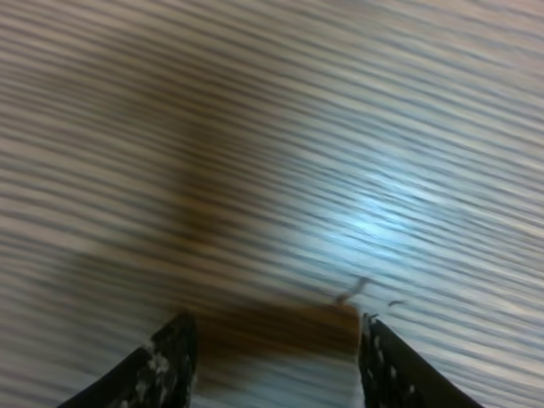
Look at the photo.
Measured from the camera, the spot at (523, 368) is 103 millimetres away.
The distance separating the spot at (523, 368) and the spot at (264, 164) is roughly 94 millimetres.
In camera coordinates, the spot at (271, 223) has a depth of 100 millimetres.
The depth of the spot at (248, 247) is 99 millimetres.
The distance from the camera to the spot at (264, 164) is 99 millimetres.
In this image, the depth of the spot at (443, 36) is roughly 100 millimetres.
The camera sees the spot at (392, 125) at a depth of 99 millimetres.
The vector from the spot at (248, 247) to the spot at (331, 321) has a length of 30 millimetres.
